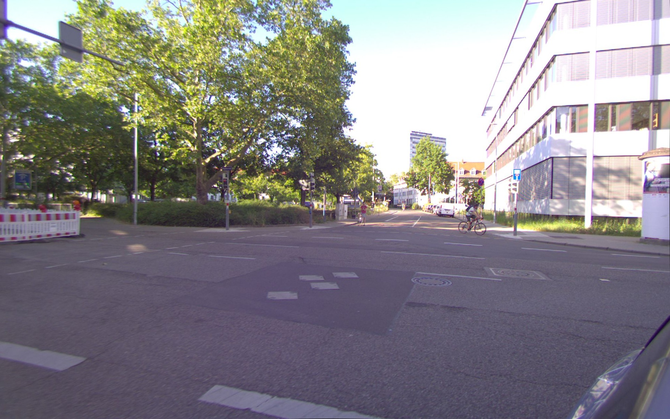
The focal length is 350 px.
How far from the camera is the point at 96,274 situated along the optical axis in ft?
22.9

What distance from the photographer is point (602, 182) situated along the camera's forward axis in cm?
2530

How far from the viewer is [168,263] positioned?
8.21 meters

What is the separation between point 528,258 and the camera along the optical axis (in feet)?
32.8

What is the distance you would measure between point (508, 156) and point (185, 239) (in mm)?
45811

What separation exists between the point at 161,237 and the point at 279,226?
853 cm

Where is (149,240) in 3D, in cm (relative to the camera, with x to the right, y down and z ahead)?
(-683, 127, 1309)

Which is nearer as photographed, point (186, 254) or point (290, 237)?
point (186, 254)

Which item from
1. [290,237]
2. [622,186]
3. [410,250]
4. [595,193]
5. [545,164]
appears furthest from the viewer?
[545,164]

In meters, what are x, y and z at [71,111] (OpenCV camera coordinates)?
(-19.09, -6.66, 25.49)

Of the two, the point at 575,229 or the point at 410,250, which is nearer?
the point at 410,250

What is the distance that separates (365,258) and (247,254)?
10.9 feet

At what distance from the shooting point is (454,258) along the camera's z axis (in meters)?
9.75

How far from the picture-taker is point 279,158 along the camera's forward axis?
108 feet

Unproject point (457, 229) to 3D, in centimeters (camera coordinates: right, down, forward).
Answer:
(788, 145, 2154)

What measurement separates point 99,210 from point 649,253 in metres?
37.9

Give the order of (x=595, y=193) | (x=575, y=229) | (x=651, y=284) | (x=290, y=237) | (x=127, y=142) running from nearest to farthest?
(x=651, y=284)
(x=290, y=237)
(x=575, y=229)
(x=595, y=193)
(x=127, y=142)

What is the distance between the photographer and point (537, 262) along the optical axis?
941cm

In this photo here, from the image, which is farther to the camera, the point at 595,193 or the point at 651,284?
the point at 595,193

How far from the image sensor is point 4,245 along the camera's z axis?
10637mm

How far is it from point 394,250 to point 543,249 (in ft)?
19.1

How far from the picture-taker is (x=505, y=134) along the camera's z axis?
164 feet

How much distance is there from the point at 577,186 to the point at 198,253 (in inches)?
1078
